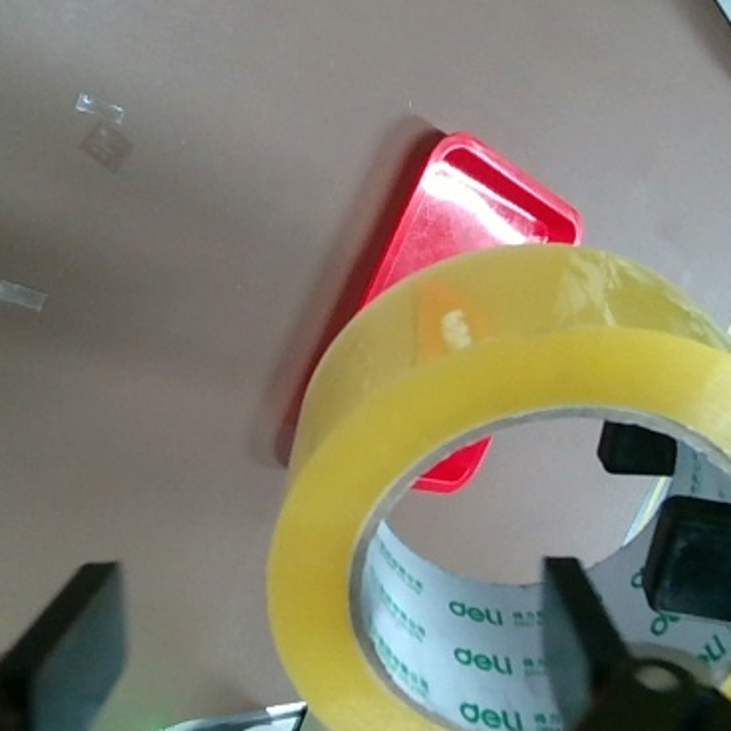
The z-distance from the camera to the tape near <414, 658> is 21.2 cm.
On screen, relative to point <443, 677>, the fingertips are higher.
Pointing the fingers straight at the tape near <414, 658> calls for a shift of 1.9 cm right and 4.4 cm down.
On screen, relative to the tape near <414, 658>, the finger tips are higher.
